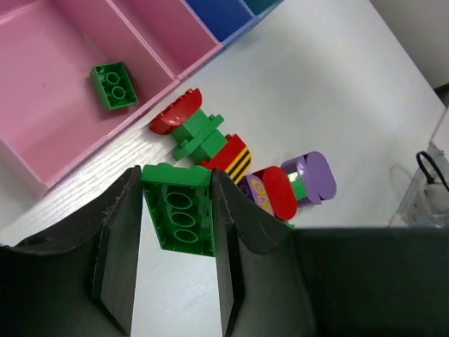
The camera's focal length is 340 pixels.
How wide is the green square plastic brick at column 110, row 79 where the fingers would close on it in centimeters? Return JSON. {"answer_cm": 3.6}
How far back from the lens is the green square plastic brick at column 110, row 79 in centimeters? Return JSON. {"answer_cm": 34.6}
